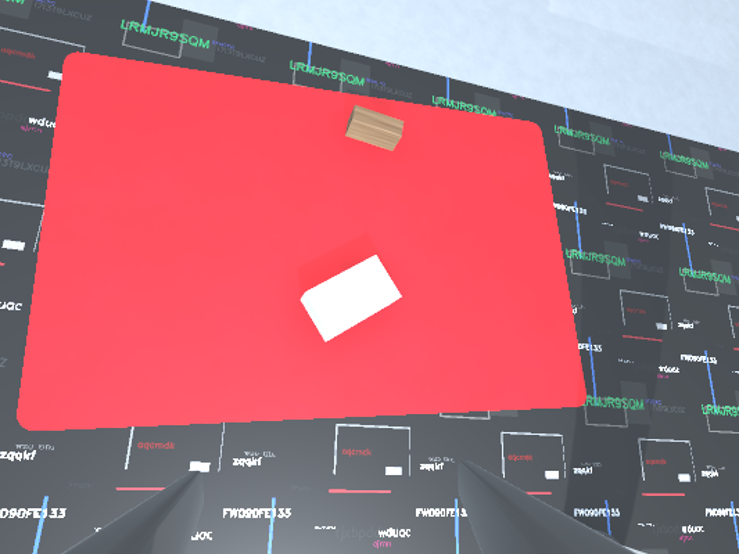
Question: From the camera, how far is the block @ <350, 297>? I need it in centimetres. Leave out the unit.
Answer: 42.7

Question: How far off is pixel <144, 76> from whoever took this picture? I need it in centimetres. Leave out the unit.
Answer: 46.0

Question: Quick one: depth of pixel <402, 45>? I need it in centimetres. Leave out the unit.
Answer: 168.0

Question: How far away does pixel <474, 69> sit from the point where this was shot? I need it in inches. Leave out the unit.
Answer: 69.2

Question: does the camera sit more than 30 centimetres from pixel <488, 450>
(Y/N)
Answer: Y

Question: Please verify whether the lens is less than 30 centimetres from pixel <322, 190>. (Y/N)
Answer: N

